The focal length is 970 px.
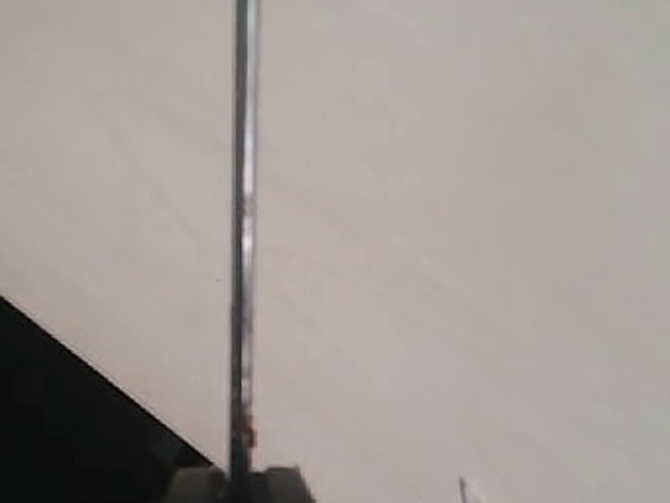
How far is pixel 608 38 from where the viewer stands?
224mm

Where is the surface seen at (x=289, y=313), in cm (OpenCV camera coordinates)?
(-1.2, 1.6, 25.4)

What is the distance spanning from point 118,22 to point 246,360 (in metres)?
0.094

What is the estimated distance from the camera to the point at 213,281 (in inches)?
10.08

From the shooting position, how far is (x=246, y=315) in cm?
25.5

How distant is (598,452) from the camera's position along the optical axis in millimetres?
246

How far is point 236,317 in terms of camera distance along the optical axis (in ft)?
0.844

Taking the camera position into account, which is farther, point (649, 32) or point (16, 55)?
point (16, 55)

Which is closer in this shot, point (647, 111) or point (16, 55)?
point (647, 111)

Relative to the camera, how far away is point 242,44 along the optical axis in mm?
240

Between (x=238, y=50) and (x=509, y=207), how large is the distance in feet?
0.250

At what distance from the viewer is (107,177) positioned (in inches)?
10.06

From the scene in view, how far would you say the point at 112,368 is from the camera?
26.8 cm

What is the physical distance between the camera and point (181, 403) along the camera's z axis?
0.873 feet

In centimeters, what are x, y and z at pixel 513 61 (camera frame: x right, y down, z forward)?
(4.0, -4.3, 22.9)

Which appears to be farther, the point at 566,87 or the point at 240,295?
the point at 240,295

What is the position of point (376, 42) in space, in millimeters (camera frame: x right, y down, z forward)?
(10, -50, 234)

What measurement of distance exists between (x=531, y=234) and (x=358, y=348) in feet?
0.170

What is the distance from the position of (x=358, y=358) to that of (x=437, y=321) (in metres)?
0.023

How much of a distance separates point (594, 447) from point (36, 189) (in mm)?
160
